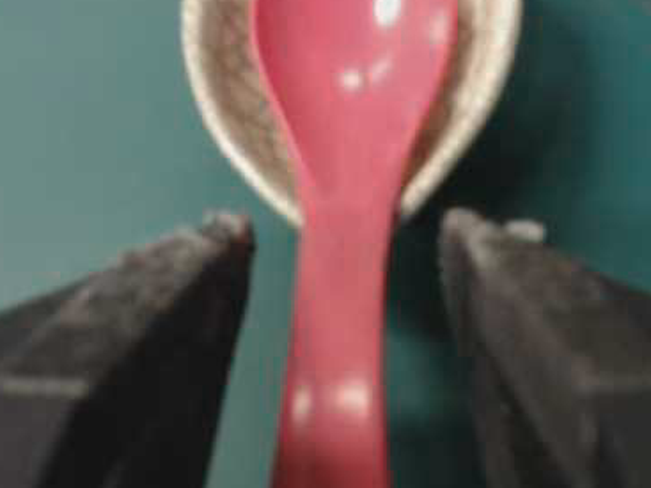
Operator: Compare the depth of point (178, 11) and the spoon at (346, 27). Which is farther?
(A) the spoon at (346, 27)
(B) point (178, 11)
Robot: (B)
Operator: Compare the depth of point (181, 187) and point (463, 405). Which is farther?
(A) point (463, 405)
(B) point (181, 187)
Robot: (B)
Operator: I need the actual distance from point (178, 11) to the spoon at (346, 27), not the on-screen one.
(A) 86 mm
(B) 53 mm
Robot: (B)
Operator: How much distance lies between point (181, 187) and point (463, 405), point to point?
(A) 153 mm
(B) 328 mm
(C) 72 mm
Robot: (C)
Operator: Straight-line distance, point (454, 84) to point (460, 11)?
(A) 88 mm
(B) 19 mm
(C) 41 mm
Robot: (B)
Operator: Estimate the distance from the camera to point (460, 11).
(A) 469 mm
(B) 219 mm
Robot: (B)
Operator: what is distance of point (454, 84) to the camera
(A) 948 mm
(B) 209 mm
(C) 445 mm
Robot: (B)
